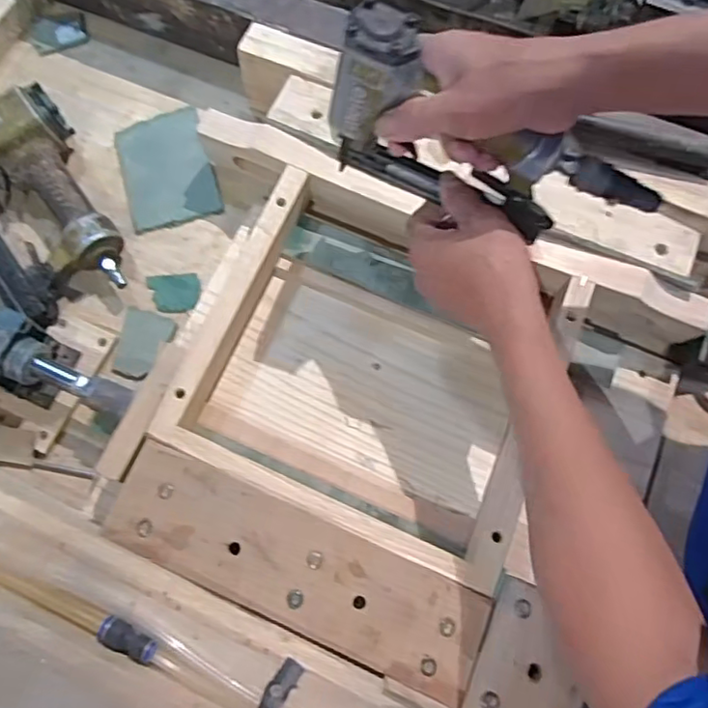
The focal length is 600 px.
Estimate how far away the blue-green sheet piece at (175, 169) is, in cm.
62.9
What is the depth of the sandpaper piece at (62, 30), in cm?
68.9
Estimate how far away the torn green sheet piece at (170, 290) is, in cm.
58.7
